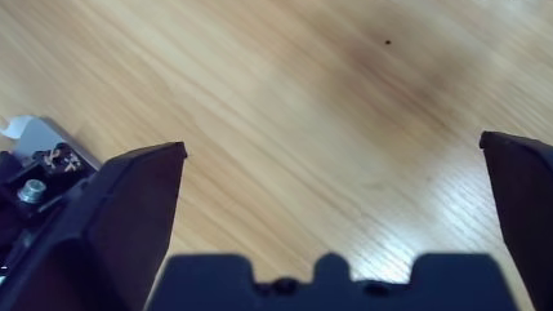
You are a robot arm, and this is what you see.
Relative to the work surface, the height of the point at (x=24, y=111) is 0.00 m.
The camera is 0.25 m above the work surface.
